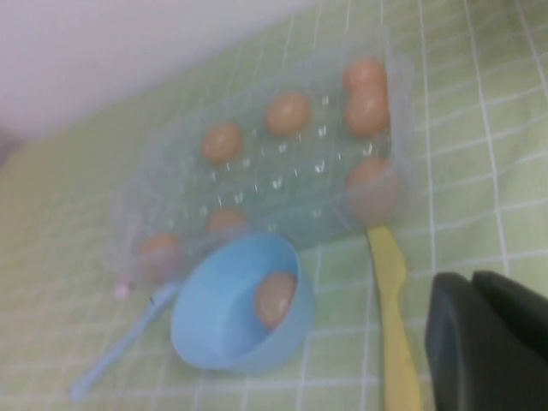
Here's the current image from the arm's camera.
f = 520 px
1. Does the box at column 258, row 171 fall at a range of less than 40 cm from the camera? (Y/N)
N
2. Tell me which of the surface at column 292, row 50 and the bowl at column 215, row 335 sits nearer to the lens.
The bowl at column 215, row 335
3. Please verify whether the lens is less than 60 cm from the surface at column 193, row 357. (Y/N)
Y
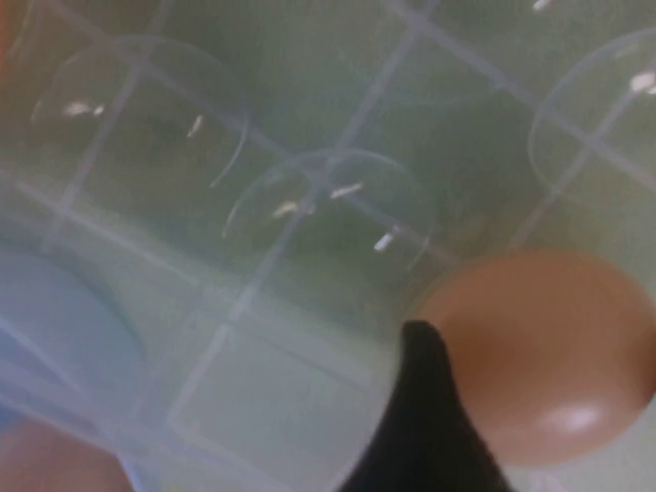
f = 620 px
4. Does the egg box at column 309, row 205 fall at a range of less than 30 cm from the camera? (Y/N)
Y
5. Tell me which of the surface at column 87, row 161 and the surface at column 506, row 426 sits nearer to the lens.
The surface at column 506, row 426
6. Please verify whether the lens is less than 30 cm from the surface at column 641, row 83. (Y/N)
Y
